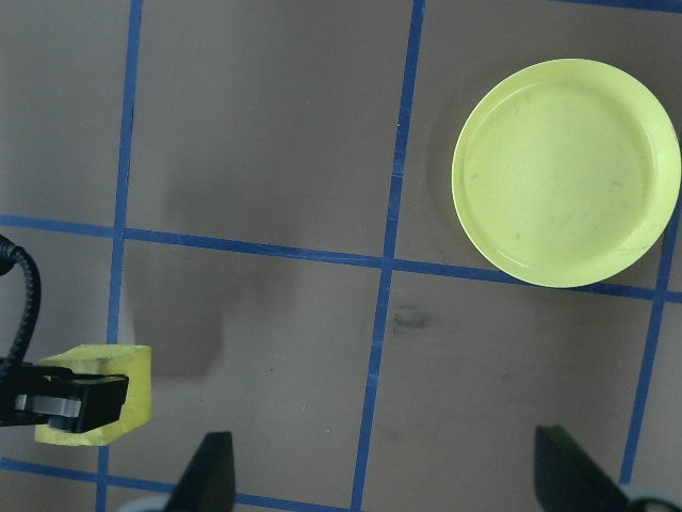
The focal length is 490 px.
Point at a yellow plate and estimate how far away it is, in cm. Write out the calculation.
Pixel: (567, 160)
Edges: (565, 60), (565, 286)
Span in pixels = 286 - 60 = 226 px
Actual span ≈ 18.5 cm
Depth = focal length · actual span / span in pixels = 490 · 18.5 / 226 = 40.1 cm
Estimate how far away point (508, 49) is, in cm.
41.1
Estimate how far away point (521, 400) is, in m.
0.443
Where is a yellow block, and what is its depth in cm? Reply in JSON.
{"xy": [104, 360], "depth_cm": 34.3}
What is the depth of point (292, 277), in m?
0.442
